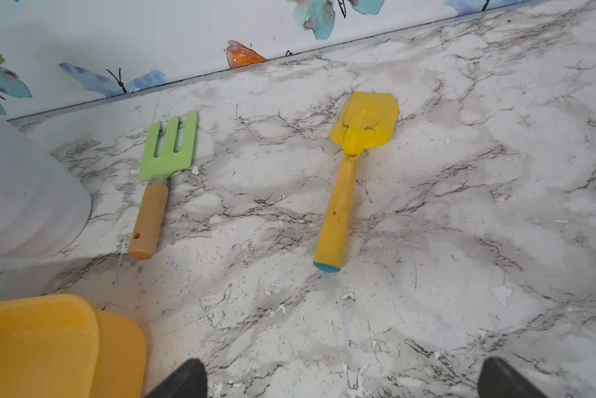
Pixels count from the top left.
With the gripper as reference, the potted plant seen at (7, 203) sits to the left.
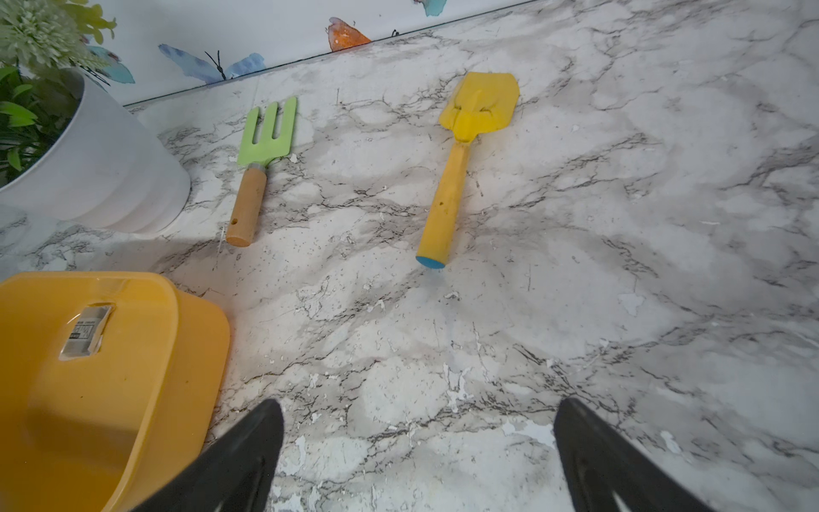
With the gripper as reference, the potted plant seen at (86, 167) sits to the left.
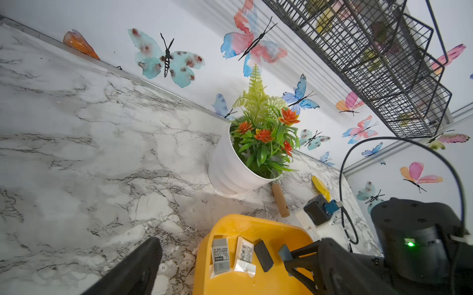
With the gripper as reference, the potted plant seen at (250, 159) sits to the right.
